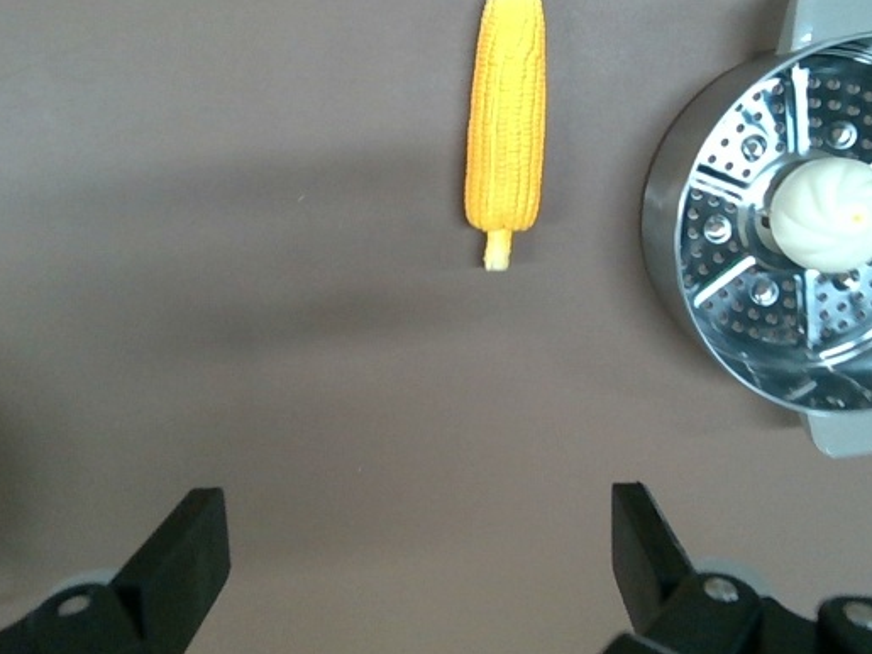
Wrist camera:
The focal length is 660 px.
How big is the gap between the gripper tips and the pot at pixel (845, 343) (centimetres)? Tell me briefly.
Something like 43.7 cm.
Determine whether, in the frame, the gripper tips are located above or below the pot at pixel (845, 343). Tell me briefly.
The gripper tips appear below the pot at pixel (845, 343) in the frame.
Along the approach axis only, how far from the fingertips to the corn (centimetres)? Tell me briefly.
26.2 cm in the pointing direction.
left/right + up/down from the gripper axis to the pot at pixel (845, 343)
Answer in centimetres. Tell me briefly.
Shift 29.9 cm right and 4.2 cm down.
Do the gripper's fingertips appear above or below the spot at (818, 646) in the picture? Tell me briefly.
In the picture, the gripper's fingertips are above the spot at (818, 646).
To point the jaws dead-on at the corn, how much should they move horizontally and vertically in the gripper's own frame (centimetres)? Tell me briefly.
Jog 4.0 cm right and 11.6 cm up.
